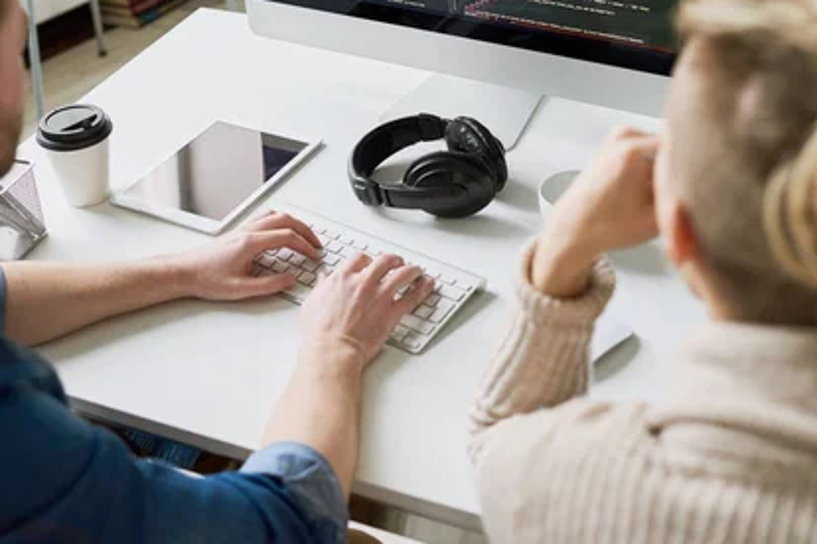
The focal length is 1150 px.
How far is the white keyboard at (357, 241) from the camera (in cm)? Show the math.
Endpoints: (273, 209), (482, 289)
Real size: about 23.2 cm
Apparent size = sqrt((482 - 273)^2 + (289 - 209)^2) = 224 px
Depth = focal length * real size / apparent size = 1150 * 23.2 / 224 = 119.1 cm
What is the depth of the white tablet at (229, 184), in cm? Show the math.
Endpoints: (111, 197), (321, 143)
Real size: about 26.2 cm
Apparent size = sqrt((321 - 111)^2 + (197 - 143)^2) = 217 px
Depth = focal length * real size / apparent size = 1150 * 26.2 / 217 = 138.8 cm
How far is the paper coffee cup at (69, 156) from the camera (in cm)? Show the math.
Endpoints: (74, 103), (74, 208)
Real size: about 12.0 cm
Apparent size = 208 - 103 = 105 px
Depth = focal length * real size / apparent size = 1150 * 12.0 / 105 = 131.4 cm
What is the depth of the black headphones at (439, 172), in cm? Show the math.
Endpoints: (349, 159), (507, 171)
Real size: about 17.7 cm
Apparent size = sqrt((507 - 349)^2 + (171 - 159)^2) = 158 px
Depth = focal length * real size / apparent size = 1150 * 17.7 / 158 = 128.8 cm
